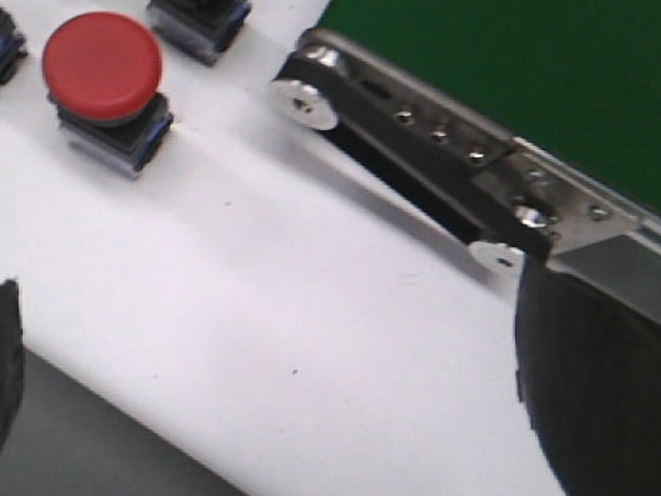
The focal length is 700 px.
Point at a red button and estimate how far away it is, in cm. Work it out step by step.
Position in the image: (100, 59)
Opposite edges: (43, 67), (160, 67)
Apparent span = 160 - 43 = 117 px
True span: about 3.7 cm
Depth = focal length * true span / apparent span = 700 * 3.7 / 117 = 22.1 cm
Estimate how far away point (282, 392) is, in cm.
27.1
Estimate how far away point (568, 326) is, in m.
0.091
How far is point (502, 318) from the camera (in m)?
0.292
